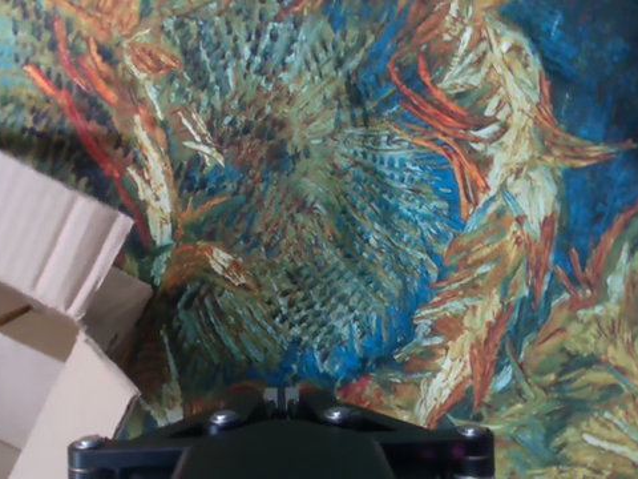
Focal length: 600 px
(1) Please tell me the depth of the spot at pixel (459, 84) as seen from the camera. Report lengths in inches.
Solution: 16.6 in
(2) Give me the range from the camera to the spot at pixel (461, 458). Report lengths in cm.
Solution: 11.9 cm
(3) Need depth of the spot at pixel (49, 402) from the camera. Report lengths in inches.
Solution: 10.8 in
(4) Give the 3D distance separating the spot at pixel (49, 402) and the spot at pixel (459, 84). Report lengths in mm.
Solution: 323 mm
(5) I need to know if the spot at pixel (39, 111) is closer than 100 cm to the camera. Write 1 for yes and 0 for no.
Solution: 1
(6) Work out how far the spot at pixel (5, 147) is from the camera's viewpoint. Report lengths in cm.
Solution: 40.0 cm
